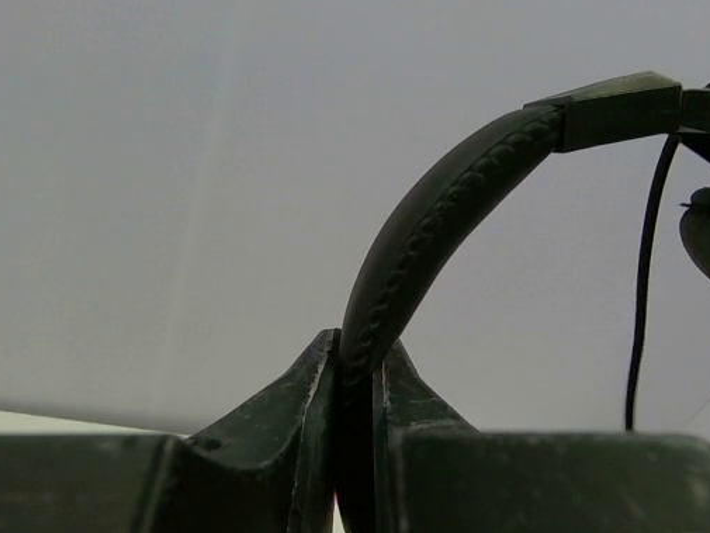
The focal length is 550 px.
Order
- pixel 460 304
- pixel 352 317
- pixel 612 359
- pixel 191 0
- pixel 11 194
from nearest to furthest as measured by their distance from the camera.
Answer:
pixel 352 317 → pixel 191 0 → pixel 11 194 → pixel 460 304 → pixel 612 359

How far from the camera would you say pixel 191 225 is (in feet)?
1.965

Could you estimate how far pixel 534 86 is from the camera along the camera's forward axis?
0.549 metres

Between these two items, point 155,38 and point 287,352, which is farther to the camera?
point 287,352

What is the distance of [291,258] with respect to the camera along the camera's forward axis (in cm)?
63.4

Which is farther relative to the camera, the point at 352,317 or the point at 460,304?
the point at 460,304

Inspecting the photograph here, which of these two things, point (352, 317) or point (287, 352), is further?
point (287, 352)

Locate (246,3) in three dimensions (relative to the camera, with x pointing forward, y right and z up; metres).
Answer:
(0.489, -0.094, 0.229)

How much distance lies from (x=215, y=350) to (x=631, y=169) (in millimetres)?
540

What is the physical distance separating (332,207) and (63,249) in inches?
11.37

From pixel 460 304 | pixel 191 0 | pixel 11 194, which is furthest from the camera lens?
pixel 460 304

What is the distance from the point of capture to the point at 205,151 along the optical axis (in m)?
0.556

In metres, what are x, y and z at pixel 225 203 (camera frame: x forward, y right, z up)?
(0.589, -0.135, 0.066)

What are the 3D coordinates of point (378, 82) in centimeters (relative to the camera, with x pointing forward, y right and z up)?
(53.5, 2.3, 17.7)

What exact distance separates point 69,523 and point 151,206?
1.928ft

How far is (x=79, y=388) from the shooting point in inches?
27.91

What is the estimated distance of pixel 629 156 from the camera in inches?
23.60

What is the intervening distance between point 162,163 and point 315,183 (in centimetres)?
15.3

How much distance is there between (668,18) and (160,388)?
71.4 cm

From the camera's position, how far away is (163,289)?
641 millimetres

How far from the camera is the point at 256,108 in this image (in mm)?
539

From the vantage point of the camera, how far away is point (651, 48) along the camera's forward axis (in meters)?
0.538

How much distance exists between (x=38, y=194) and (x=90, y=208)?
4.8cm
